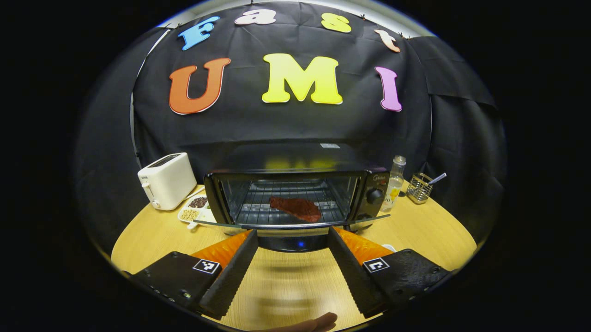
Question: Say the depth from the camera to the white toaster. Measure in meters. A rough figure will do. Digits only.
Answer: 0.33

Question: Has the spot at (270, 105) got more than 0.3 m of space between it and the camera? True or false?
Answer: True

